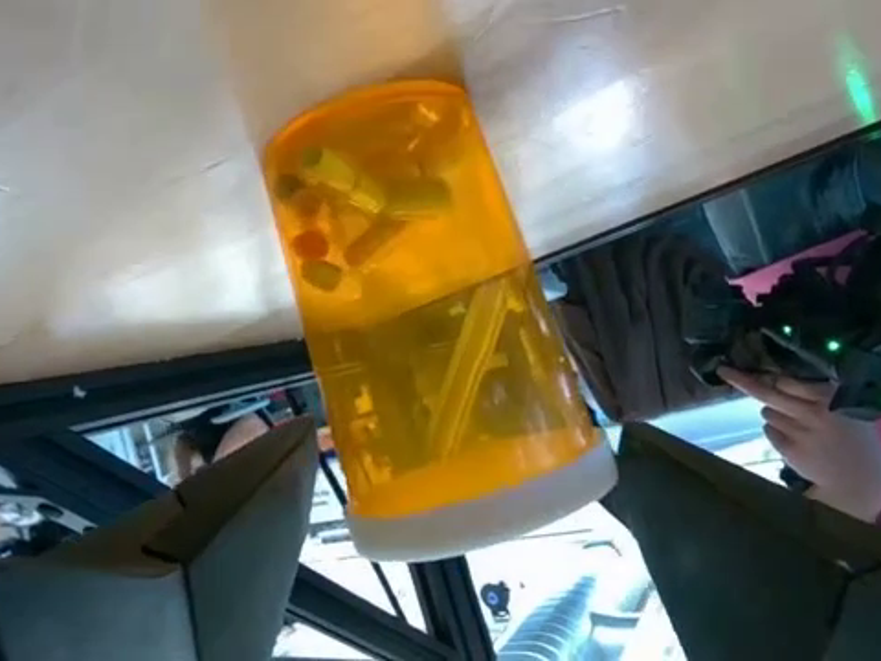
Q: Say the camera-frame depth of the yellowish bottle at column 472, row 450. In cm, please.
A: 8.2 cm.
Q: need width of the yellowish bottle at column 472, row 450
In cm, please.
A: 3.7 cm.
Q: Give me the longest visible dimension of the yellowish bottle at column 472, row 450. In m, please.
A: 0.066 m.
